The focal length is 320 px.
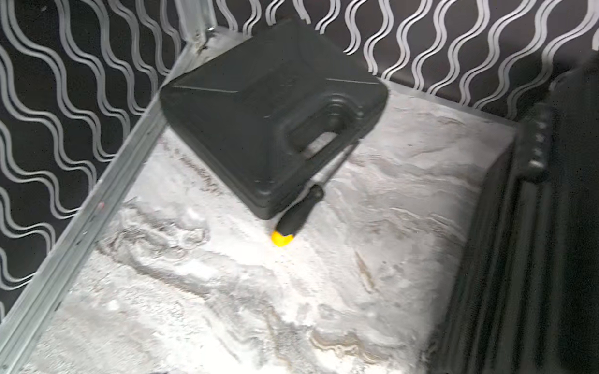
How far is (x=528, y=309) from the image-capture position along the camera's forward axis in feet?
0.629

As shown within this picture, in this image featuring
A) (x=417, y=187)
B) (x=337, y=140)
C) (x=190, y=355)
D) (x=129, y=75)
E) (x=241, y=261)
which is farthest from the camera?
(x=129, y=75)

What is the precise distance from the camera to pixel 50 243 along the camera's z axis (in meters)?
0.391

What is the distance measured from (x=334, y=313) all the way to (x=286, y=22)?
1.215ft

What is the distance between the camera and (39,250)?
38.0 cm

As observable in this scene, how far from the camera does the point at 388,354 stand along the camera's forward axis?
0.326m

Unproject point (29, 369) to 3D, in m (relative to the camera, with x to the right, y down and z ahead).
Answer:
(-0.246, 0.159, 0.310)

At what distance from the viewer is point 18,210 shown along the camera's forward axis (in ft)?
1.149

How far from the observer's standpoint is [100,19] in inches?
16.11

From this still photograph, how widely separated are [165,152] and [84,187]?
0.103 m

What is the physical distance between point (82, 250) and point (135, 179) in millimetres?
92

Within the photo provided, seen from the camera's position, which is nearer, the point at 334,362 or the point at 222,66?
the point at 334,362

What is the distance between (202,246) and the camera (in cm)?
37.6

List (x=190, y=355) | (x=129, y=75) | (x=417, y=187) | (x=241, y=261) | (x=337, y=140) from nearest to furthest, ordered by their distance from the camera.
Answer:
(x=190, y=355) < (x=241, y=261) < (x=337, y=140) < (x=417, y=187) < (x=129, y=75)

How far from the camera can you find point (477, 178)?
0.450 meters

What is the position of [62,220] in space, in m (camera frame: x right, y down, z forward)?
(-0.271, 0.038, 0.401)

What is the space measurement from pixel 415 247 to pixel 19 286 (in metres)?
0.438

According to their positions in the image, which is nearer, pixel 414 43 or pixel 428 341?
pixel 428 341

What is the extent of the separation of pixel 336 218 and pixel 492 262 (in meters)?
0.187

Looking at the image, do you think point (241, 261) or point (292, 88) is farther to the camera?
point (292, 88)

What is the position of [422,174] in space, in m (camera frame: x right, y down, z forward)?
(0.176, -0.016, 0.446)

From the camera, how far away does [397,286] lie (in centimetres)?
36.4

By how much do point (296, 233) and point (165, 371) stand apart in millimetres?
181
